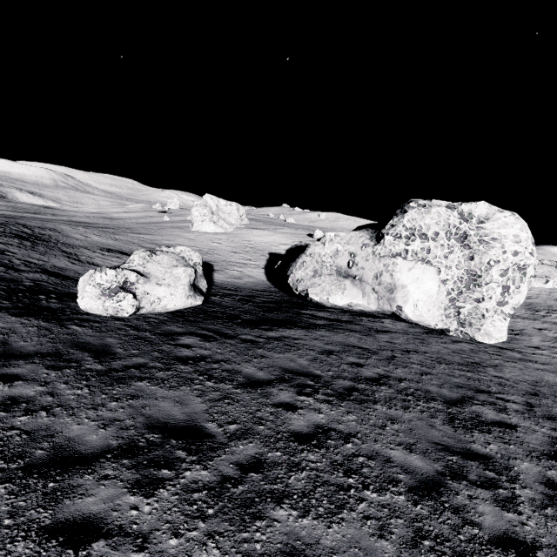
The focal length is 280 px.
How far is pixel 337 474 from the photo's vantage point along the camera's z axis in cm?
472

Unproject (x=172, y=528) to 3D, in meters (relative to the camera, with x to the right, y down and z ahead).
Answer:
(-1.29, 3.06, 3.41)

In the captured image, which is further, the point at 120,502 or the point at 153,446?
the point at 153,446

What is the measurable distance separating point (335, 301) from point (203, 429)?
516 inches

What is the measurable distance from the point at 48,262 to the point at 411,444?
71.5 feet

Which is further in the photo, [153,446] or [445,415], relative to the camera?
[445,415]

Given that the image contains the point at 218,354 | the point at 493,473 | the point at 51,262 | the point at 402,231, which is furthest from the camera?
the point at 51,262

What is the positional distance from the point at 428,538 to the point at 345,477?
4.21 feet

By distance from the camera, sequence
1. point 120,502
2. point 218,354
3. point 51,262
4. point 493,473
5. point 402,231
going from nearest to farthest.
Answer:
point 120,502 → point 493,473 → point 218,354 → point 402,231 → point 51,262

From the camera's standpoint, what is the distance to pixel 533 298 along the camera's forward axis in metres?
26.3

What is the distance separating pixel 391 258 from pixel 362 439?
461 inches

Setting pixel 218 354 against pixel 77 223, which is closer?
pixel 218 354

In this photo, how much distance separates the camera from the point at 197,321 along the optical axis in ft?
38.5

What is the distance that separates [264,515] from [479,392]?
28.0 ft

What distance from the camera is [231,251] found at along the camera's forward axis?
140 feet

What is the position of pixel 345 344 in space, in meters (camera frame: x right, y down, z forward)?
(2.82, 2.78, 11.79)

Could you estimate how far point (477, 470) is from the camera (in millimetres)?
5414

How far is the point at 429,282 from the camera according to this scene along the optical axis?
46.8 ft

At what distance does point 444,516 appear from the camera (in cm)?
427

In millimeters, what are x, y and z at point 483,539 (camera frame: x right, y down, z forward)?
(2952, 3755, 4012)

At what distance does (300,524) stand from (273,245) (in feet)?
151

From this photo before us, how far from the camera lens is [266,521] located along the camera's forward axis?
370 cm

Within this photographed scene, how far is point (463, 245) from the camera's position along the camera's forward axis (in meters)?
14.1
